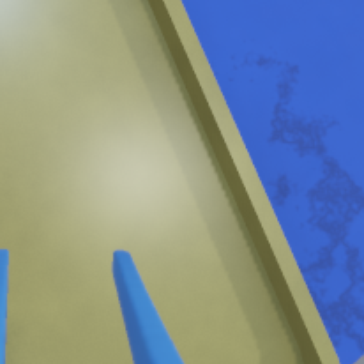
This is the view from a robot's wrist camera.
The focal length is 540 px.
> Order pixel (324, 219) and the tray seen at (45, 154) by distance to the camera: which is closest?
Closer: the tray seen at (45, 154)
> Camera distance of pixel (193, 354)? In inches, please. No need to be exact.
Approximately 10 in.
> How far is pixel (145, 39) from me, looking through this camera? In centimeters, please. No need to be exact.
Approximately 25 cm.
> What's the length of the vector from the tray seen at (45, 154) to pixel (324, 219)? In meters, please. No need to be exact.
Estimated: 0.13 m.
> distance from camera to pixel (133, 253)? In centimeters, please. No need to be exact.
It's 25 cm away.
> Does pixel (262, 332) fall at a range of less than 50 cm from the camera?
yes
